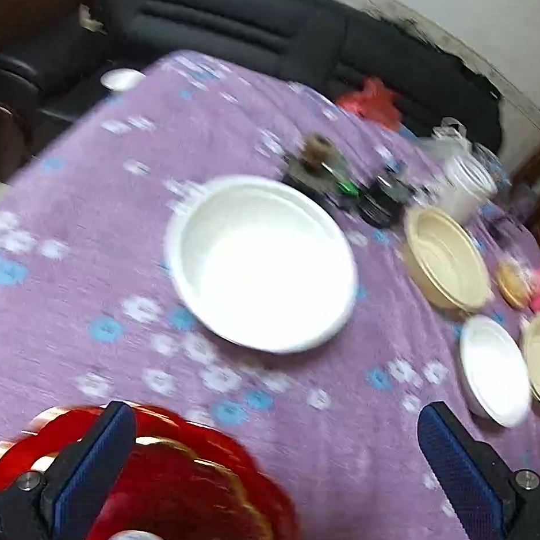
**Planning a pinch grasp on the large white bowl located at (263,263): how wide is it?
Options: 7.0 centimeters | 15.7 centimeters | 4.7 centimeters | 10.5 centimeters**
15.7 centimeters

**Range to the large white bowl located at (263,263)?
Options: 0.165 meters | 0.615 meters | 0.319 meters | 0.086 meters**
0.319 meters

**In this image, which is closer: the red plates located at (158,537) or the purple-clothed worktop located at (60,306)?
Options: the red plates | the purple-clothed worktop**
the red plates

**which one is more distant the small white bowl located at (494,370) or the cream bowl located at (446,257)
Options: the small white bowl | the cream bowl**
the cream bowl

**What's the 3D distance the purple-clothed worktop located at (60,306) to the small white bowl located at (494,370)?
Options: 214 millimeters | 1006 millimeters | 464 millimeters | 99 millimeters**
464 millimeters

